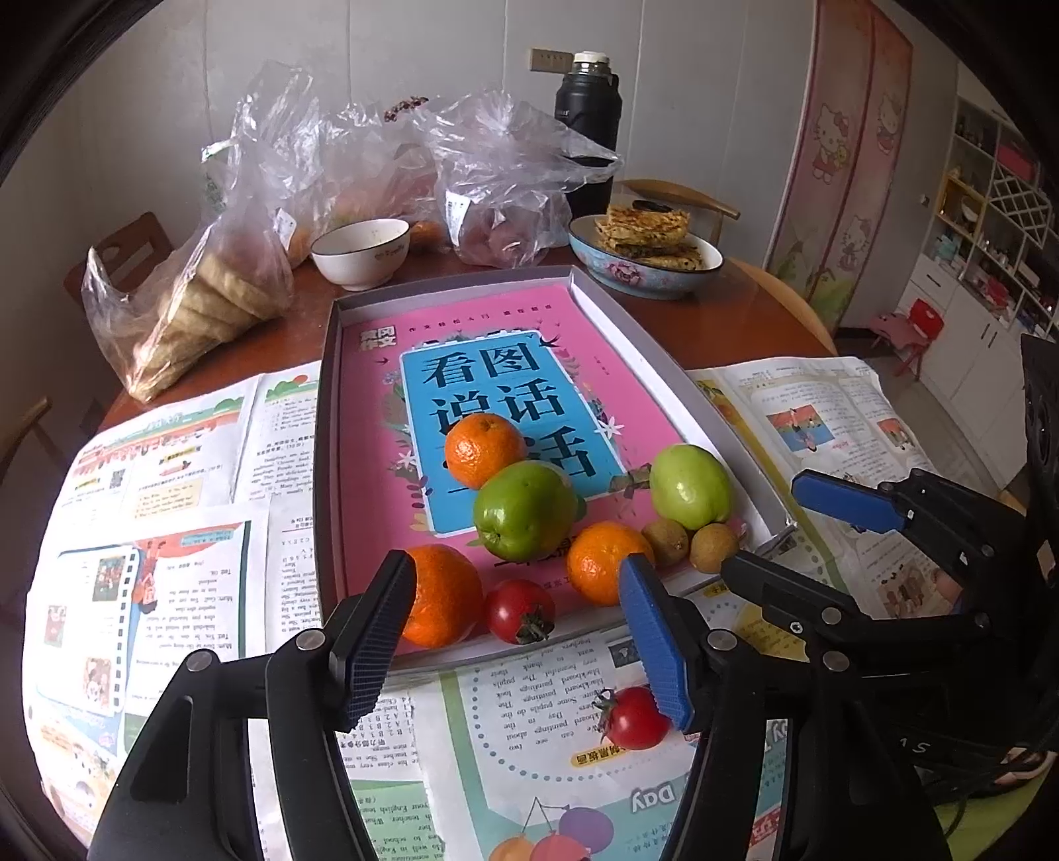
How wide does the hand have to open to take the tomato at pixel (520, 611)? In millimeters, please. 28 millimeters
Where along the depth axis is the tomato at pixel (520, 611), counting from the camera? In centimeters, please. 14.8 centimeters
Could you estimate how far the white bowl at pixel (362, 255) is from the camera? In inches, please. 13.8 inches
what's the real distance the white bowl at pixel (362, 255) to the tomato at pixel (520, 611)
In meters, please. 0.364 meters
